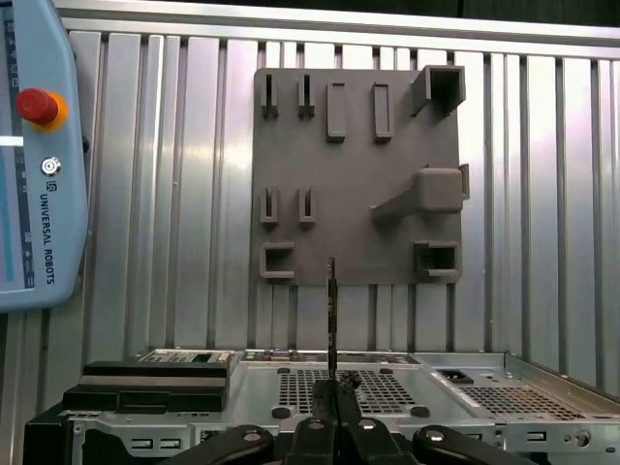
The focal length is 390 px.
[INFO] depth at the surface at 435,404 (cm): 24.0
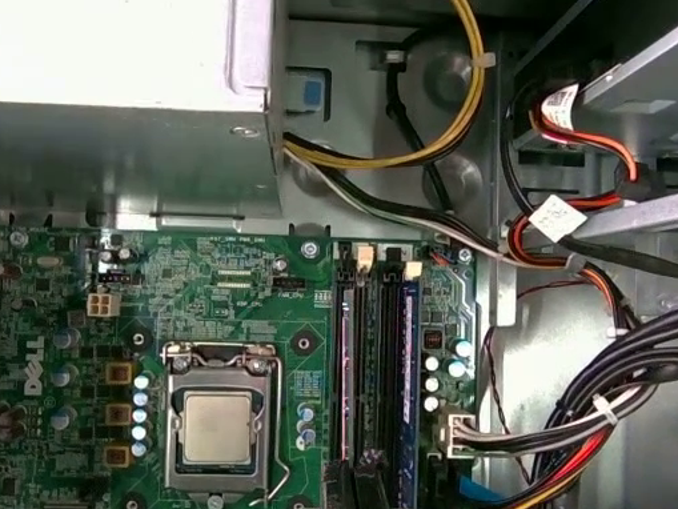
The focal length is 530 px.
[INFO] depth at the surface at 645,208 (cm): 15.3
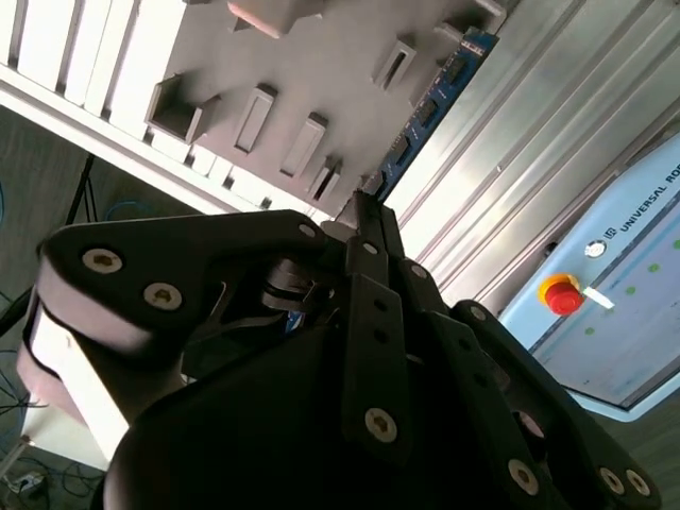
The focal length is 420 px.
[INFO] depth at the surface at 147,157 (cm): 38.3
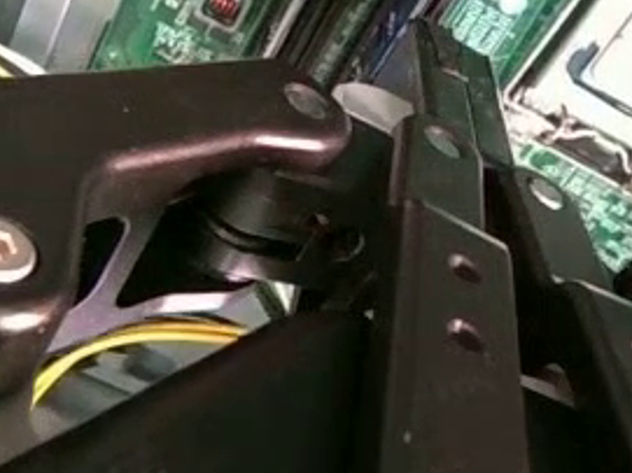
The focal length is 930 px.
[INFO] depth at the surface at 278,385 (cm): 8.1
